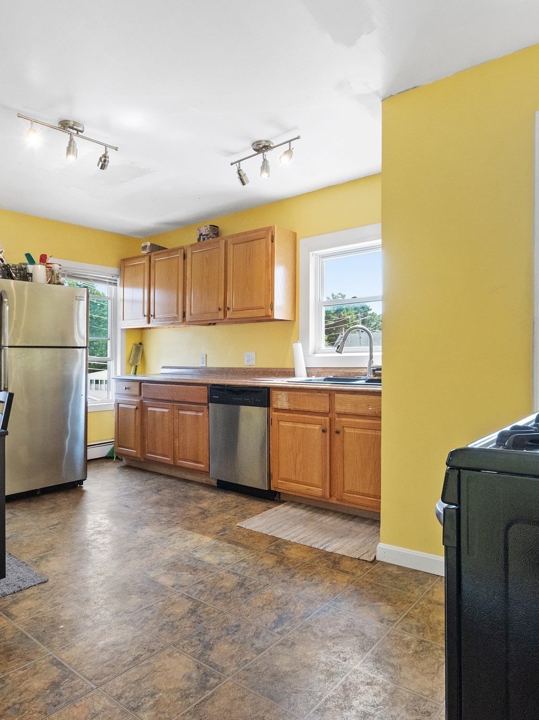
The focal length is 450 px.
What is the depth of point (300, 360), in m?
3.74
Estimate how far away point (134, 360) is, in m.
5.12
